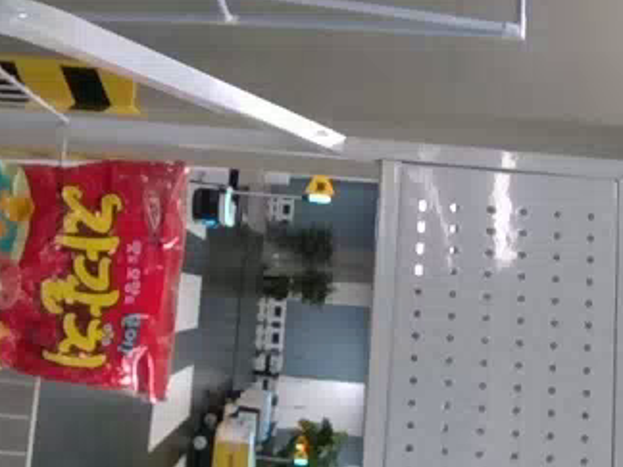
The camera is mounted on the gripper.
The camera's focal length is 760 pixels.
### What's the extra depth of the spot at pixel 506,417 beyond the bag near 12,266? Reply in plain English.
Around 78 mm, I think.

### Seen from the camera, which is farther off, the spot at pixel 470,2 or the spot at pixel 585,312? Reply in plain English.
I think the spot at pixel 470,2.

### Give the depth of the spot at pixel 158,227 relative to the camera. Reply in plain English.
Its depth is about 544 mm.

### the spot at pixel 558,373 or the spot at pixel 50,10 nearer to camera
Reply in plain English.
It's the spot at pixel 50,10.

